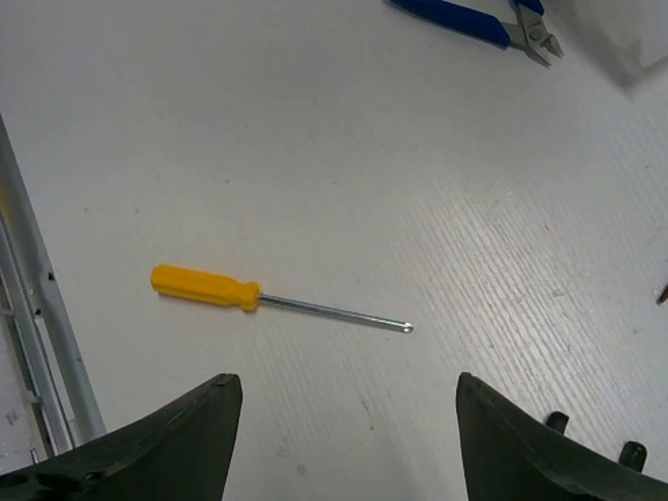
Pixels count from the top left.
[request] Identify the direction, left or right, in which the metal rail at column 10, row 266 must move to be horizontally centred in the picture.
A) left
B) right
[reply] B) right
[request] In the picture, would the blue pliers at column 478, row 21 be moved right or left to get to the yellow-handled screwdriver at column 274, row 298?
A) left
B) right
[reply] A) left
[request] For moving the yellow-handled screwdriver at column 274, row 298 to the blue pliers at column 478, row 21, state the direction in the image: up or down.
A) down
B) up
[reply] B) up
